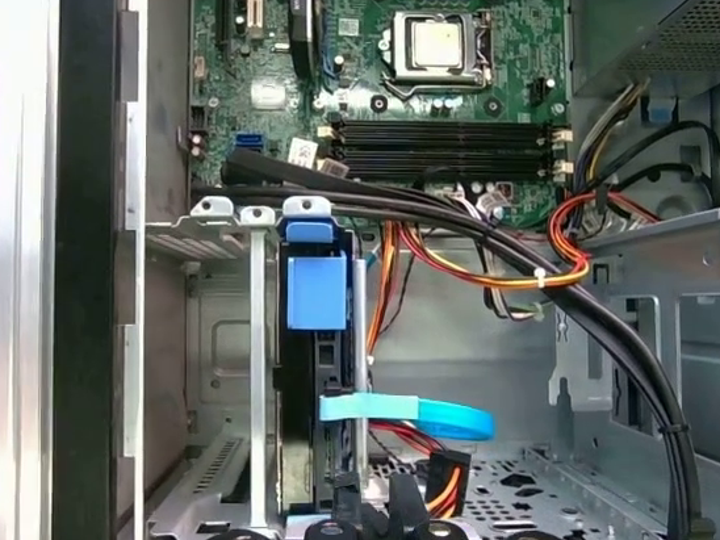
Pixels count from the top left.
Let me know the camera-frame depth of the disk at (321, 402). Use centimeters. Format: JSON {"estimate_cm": 17.6}
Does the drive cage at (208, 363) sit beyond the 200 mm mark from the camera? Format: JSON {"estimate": true}
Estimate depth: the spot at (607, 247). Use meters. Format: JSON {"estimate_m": 0.298}
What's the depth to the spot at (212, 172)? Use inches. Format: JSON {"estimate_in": 12.9}
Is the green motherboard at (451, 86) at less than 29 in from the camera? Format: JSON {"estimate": true}
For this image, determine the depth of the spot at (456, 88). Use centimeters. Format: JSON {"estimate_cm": 34.3}
